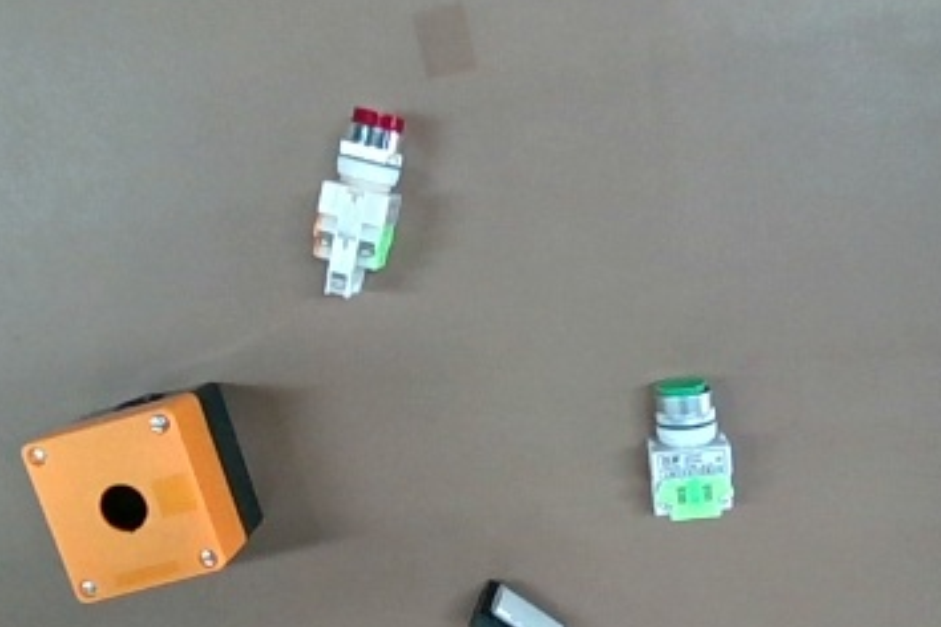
### How wide does the orange box at (147, 495) measure? Tell me briefly.
Close to 8.7 centimeters.

### distance camera the orange box at (147, 495)
Tell me briefly.
Somewhere near 44.2 centimeters.

